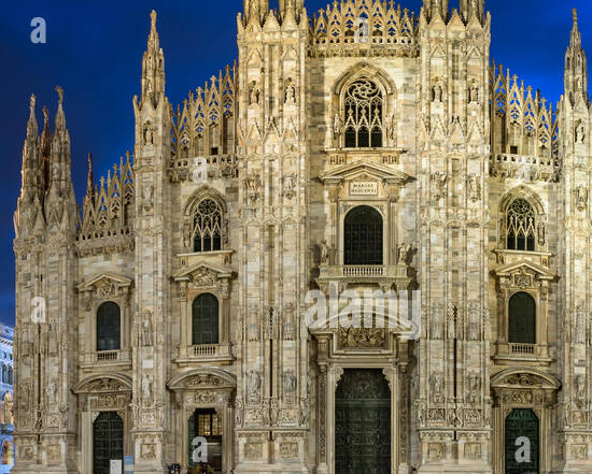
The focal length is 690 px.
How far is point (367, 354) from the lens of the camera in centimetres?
3427

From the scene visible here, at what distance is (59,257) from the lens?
40377 mm

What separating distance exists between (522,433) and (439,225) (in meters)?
11.8

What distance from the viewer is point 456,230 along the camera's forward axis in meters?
34.6

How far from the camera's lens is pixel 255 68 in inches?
1480

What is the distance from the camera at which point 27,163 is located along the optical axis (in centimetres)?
4270

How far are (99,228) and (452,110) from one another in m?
20.4

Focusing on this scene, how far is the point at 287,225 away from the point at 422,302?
780 centimetres

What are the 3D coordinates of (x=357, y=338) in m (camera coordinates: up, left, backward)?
(-5.09, -3.16, -34.31)

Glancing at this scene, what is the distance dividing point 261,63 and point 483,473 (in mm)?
23545

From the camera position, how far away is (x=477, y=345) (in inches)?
1300

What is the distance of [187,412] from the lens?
36.2 m

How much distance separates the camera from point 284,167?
119 ft

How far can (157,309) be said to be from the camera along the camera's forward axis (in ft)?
121

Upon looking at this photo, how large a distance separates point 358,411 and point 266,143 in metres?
14.4

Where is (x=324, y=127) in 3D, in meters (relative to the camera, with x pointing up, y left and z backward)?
(5.66, -1.66, -38.28)

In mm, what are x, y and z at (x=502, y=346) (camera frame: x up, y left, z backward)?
(-5684, -10840, -34909)

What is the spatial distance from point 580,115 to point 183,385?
83.6 ft
